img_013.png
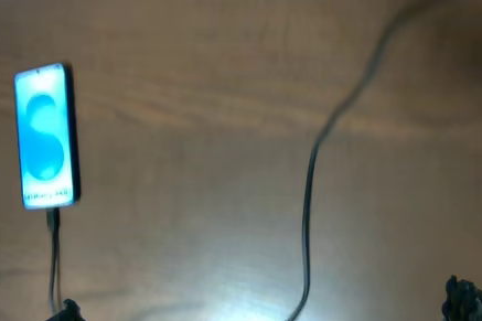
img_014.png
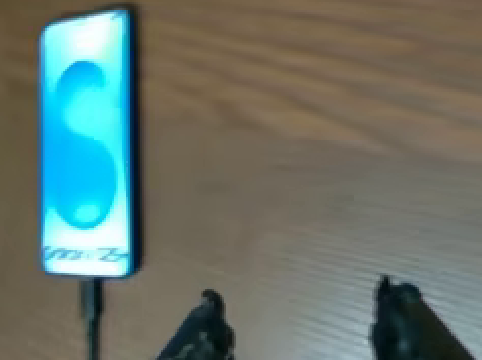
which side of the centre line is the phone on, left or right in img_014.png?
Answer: left
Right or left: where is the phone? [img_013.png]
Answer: left
